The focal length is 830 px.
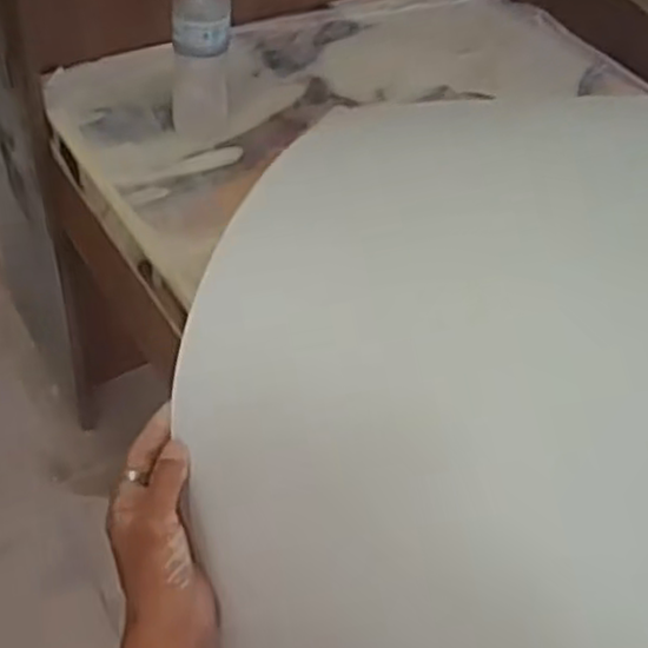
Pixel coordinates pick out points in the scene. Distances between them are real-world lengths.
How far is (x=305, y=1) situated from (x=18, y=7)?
0.583 metres

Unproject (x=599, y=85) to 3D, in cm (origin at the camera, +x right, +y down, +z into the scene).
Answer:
(44.8, -39.2, 133.6)

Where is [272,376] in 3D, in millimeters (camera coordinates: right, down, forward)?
(-36, 34, 579)

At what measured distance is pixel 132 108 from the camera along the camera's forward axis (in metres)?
1.174

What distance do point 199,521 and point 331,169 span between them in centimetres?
34.6

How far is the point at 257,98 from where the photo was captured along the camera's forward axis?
48.39 inches

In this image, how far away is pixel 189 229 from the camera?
3.255ft

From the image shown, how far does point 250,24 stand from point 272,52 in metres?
0.082

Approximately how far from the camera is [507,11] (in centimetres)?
142.2

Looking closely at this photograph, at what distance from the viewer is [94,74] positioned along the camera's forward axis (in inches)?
47.45

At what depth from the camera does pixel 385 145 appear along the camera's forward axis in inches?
31.99

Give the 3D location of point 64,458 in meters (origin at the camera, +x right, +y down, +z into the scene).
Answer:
(-0.511, 0.259, 1.638)

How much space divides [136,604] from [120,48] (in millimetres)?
949

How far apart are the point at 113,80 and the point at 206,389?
790 millimetres

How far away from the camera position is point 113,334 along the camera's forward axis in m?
1.461

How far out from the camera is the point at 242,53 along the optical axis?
4.227ft

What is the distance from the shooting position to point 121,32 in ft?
3.967
